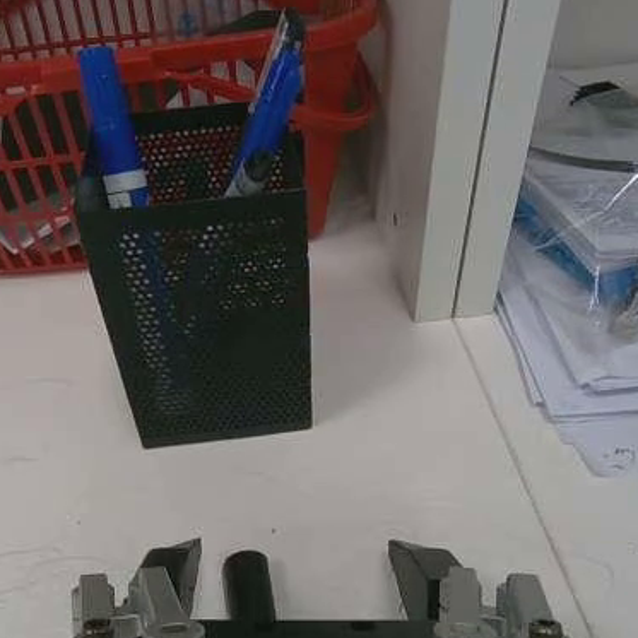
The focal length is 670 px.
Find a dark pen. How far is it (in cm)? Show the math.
Position in the image: (247, 585)
Edges: (225, 592), (270, 586)
Apparent span = √((270 - 225)² + (592 - 586)²) = 45 px
Actual span ≈ 1.5 cm
Distance from the camera = focal length × actual span / apparent span = 670 × 1.5 / 45 = 22.3 cm
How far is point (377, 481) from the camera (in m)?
0.260
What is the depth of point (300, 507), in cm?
25.5
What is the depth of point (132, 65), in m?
0.271
